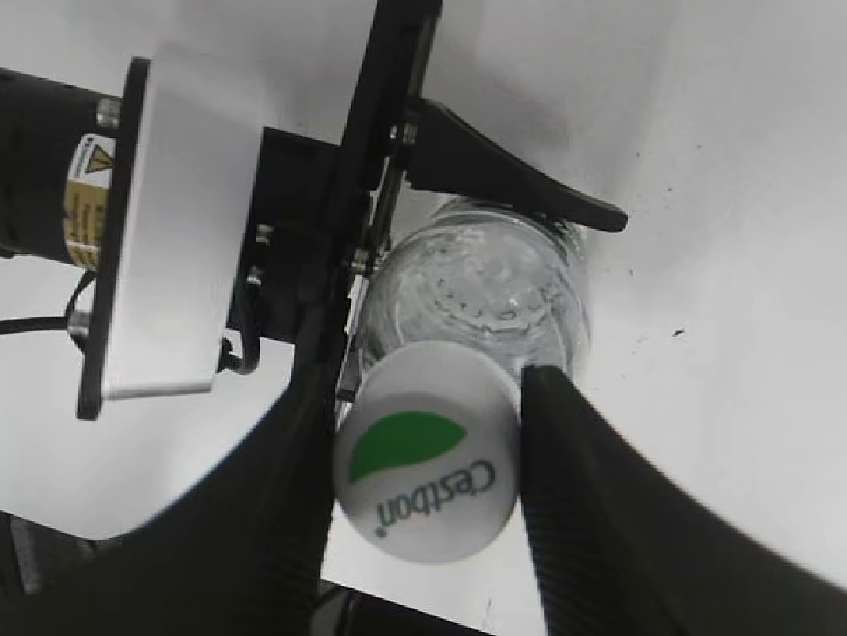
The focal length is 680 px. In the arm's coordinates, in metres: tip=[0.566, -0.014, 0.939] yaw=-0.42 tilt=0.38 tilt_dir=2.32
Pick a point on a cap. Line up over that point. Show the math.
Cap: pixel (429, 477)
Where the gripper would land: (431, 418)
Offset right in the image ≈ 0.007 m
Offset up in the image ≈ 0.001 m
Image right, in the arm's axes = (cos(yaw), sin(yaw)) = (cos(-0.42), sin(-0.42)) = (0.913, -0.408)
Image up, in the arm's axes = (-sin(yaw), cos(yaw)) = (0.408, 0.913)
Move = offset right · image right + offset up · image up = 0.007 · (0.913, -0.408) + 0.001 · (0.408, 0.913) = (0.007, -0.002) m
Target = tip + move = (0.566, -0.014) + (0.007, -0.002) = (0.573, -0.016) m
Length of the move = √(0.007² + (-0.002)²) = 0.007 m
Lined up before the move (within 0.02 m)? 0.007 < 0.02, so yes
